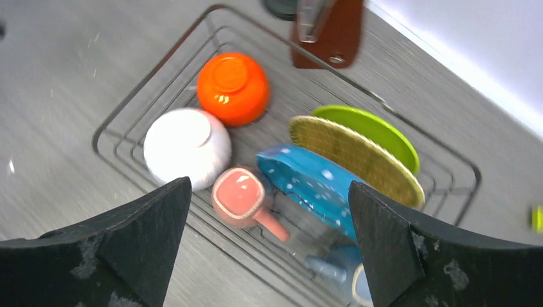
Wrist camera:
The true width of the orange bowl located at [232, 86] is 4 inches.
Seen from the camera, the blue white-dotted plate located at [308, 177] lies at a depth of 11 inches.
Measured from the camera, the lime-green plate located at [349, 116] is 13 inches away.
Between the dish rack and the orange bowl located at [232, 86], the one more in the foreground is the orange bowl.
